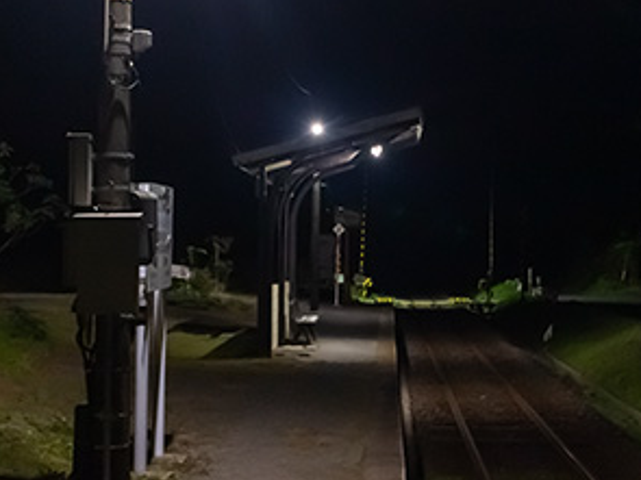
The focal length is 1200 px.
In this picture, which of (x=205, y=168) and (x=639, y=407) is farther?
(x=205, y=168)

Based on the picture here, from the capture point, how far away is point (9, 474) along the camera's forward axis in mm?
9735

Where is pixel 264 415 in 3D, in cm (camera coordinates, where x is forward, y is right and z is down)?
(1466, -67, 210)

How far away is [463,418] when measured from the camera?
1857cm

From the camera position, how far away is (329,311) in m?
39.6

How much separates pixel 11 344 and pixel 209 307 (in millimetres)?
15664

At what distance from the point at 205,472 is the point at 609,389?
1231 cm

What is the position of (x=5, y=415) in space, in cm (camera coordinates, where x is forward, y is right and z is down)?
(1283, -325, 181)

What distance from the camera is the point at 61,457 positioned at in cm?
1119

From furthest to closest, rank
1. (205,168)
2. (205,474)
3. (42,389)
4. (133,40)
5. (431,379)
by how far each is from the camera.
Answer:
1. (205,168)
2. (431,379)
3. (42,389)
4. (205,474)
5. (133,40)

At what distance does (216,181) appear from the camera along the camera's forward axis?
6607 centimetres

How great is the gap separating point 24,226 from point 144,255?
19.9 m

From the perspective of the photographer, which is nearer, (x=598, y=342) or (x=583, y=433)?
(x=583, y=433)

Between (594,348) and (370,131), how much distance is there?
24.5 feet

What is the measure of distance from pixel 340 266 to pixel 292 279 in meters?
18.9

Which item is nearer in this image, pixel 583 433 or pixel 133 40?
pixel 133 40

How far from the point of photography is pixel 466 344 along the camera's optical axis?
32.2 m

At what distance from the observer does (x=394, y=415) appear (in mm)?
14941

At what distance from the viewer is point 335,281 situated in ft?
146

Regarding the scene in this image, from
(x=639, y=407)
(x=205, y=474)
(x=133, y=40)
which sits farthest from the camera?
(x=639, y=407)

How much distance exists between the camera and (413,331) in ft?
122

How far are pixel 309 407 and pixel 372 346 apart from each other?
1063 centimetres

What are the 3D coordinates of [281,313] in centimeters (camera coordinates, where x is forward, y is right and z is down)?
(2464, -78, 149)
